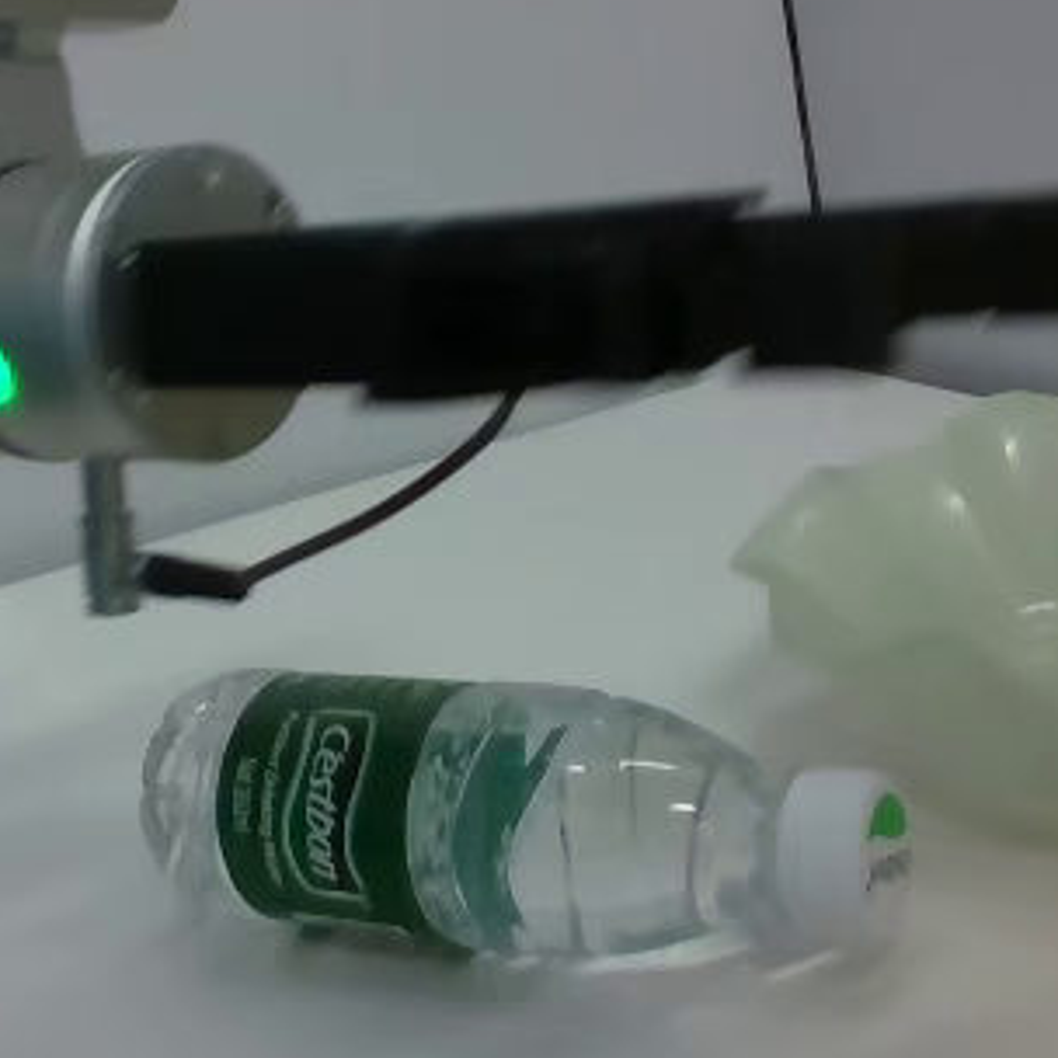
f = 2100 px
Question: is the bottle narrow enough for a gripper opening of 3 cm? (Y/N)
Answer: N

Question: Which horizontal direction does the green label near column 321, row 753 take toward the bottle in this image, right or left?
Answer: right

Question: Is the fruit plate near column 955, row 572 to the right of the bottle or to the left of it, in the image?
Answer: right

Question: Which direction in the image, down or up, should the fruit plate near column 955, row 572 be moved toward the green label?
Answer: down

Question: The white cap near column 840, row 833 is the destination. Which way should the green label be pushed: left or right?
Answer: right

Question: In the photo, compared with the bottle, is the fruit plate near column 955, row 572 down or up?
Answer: up

